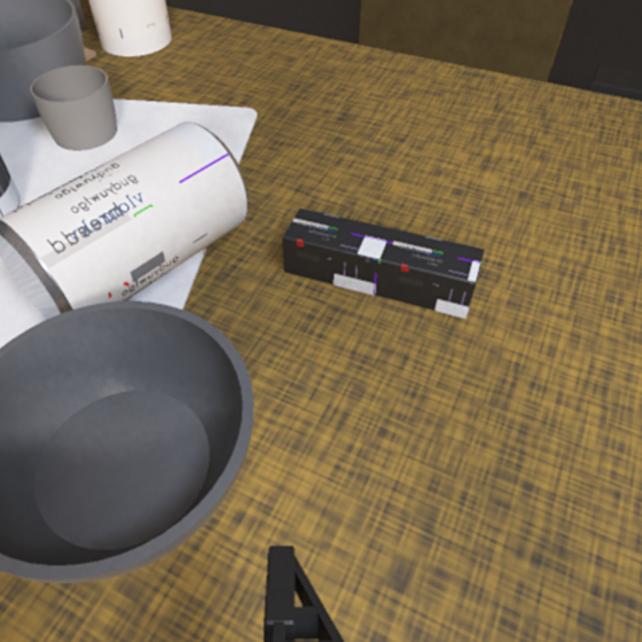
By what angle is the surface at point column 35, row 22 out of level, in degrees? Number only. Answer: 83
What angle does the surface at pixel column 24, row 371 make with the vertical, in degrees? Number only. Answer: 20
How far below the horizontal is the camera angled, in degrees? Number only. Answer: 50
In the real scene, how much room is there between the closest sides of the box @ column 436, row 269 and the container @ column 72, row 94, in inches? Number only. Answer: 7.0
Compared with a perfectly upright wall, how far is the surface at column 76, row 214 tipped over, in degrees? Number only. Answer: 69
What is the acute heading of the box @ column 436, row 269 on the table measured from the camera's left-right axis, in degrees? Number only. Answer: 19
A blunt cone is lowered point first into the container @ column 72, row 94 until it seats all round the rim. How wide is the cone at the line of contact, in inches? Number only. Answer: 2.0
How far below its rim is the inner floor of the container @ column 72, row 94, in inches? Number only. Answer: 1.4
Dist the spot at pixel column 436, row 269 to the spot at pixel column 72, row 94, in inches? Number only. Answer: 12.3
